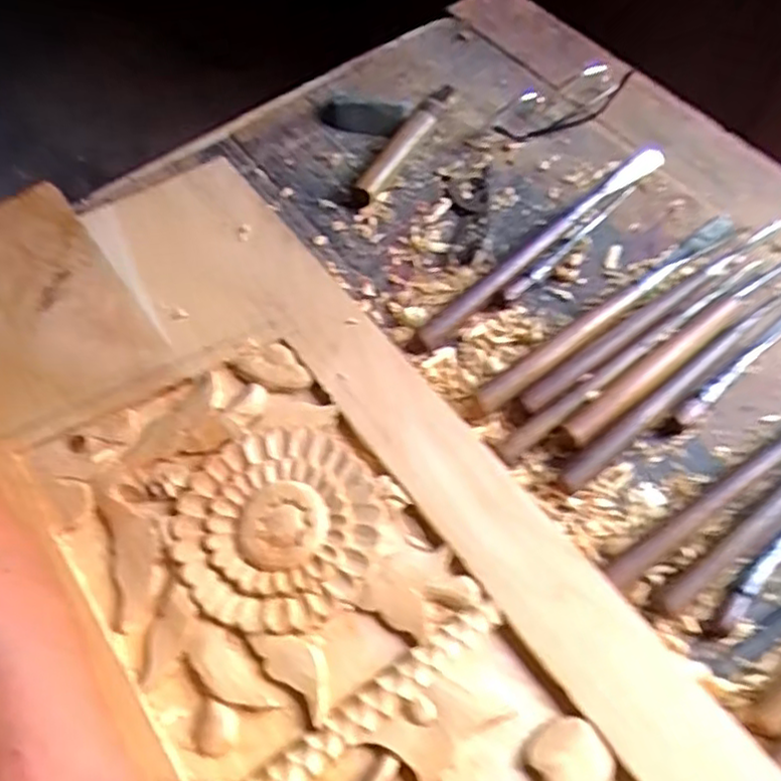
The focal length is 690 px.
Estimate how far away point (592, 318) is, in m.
0.469
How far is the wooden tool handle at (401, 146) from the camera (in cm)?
56.6
